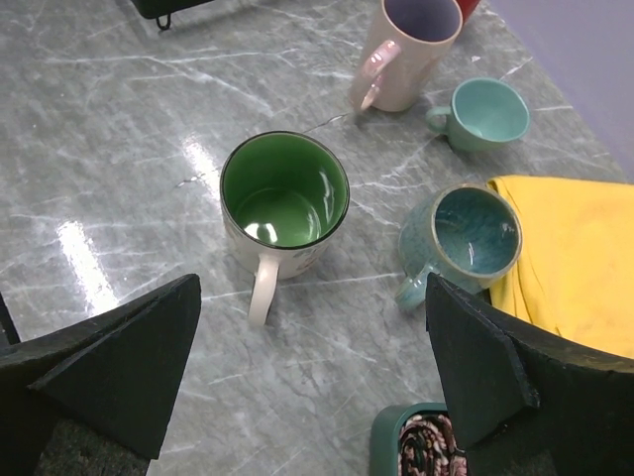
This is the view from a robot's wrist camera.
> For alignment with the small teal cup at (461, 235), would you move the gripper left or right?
Right
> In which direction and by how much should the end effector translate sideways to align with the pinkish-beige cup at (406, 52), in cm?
Right 8.4 cm
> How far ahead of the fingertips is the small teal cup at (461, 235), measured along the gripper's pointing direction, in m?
Around 0.195 m
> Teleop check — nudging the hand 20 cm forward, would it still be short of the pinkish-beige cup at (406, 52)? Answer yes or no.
Yes
